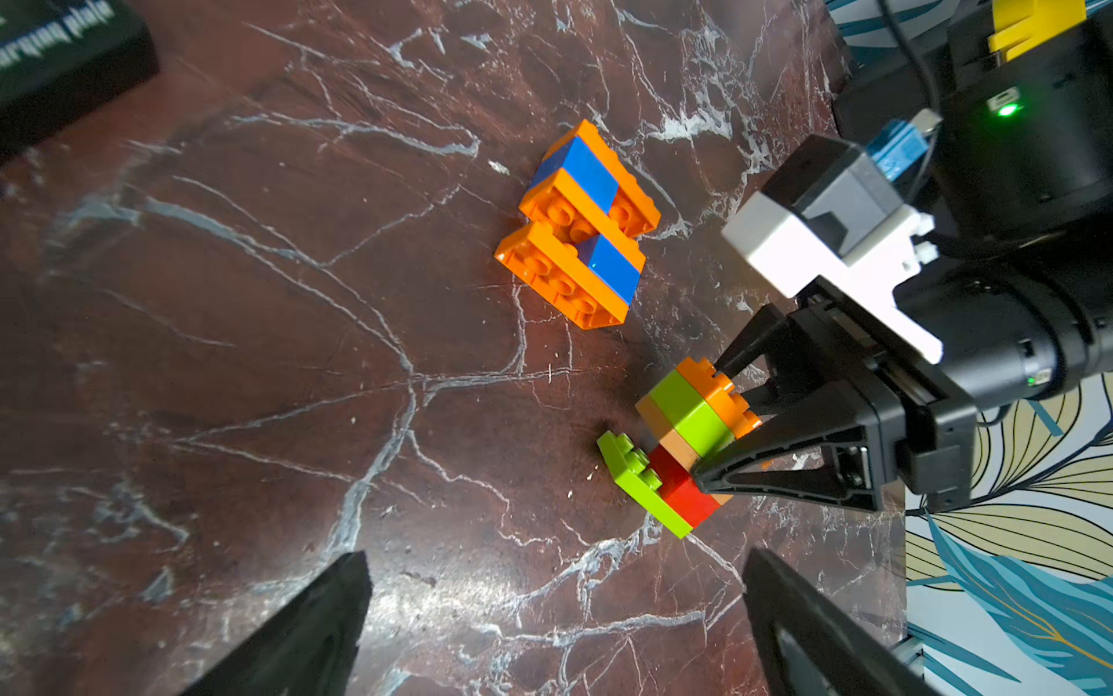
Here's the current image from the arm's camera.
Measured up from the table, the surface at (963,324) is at 5 inches.
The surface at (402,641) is 0 inches above the table.
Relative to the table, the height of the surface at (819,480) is 3 inches.
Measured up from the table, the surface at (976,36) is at 5 inches.
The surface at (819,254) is 4 inches above the table.
